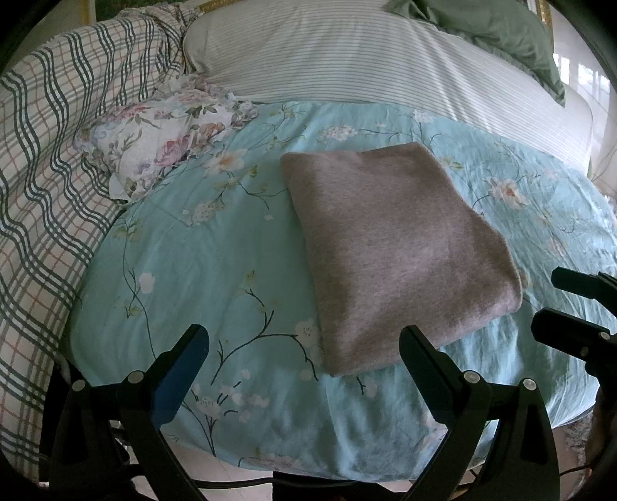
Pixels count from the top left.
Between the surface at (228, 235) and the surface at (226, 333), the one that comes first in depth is the surface at (226, 333).
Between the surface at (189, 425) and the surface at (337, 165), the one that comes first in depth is the surface at (189, 425).
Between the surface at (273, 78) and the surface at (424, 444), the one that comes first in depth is the surface at (424, 444).
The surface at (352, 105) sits 527 mm from the camera.
